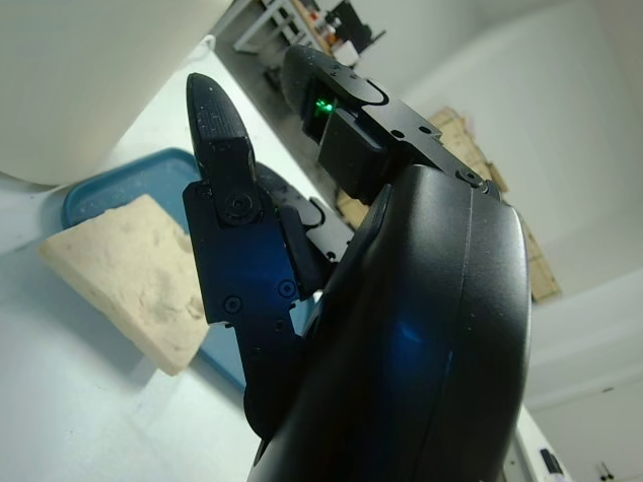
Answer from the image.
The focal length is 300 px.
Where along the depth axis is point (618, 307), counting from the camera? Maybe 298.4 cm.
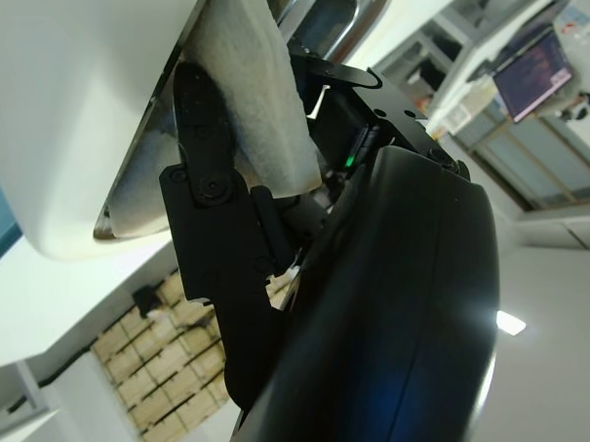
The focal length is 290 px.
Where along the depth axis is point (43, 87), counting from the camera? Maybe 8.4 cm.
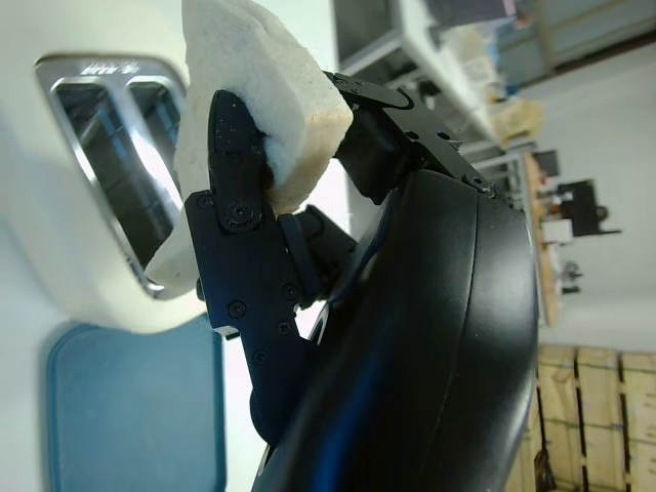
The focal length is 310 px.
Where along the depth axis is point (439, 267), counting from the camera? Maybe 6.2 cm.
